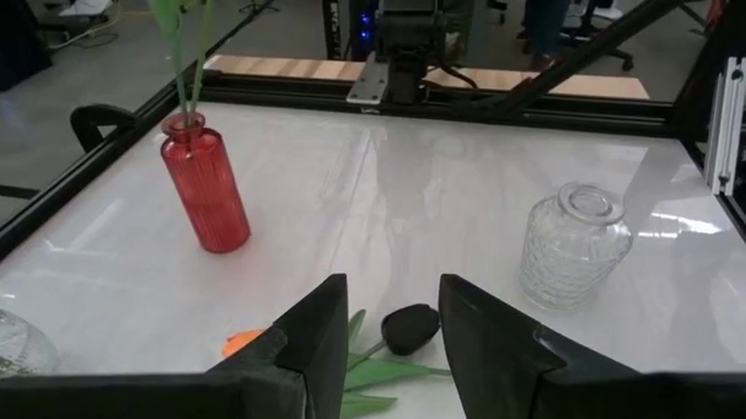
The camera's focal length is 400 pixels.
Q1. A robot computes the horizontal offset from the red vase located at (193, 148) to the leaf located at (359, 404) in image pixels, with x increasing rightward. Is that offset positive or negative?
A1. positive

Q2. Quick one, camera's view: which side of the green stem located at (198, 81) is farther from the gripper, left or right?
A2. left

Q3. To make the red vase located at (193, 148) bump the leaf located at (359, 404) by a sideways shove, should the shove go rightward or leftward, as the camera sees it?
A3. rightward

